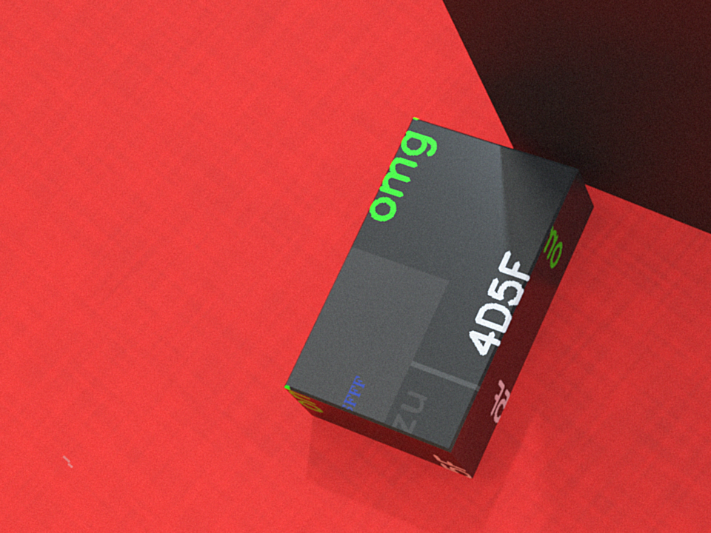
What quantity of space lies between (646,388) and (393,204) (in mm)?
95

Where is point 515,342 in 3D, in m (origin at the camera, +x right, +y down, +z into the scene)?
(0.048, 0.023, 0.569)

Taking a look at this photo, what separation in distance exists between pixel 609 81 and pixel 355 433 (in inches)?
5.79

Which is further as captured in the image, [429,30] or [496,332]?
[429,30]

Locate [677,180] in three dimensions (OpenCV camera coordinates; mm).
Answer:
(94, -25, 555)

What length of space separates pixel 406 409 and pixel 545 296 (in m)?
0.060

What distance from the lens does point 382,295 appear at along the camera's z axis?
0.573 metres

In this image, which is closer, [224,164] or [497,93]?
[497,93]

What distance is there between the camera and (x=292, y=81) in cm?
64.6

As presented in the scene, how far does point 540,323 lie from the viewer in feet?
1.920

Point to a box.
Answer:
(442, 295)

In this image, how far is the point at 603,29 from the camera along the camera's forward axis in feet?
1.577

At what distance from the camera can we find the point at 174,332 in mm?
623

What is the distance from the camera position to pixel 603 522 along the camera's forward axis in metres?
0.559

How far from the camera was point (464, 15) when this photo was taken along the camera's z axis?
0.521m

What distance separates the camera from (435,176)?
583 mm

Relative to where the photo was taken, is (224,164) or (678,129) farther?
(224,164)

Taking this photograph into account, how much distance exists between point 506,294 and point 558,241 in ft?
0.090
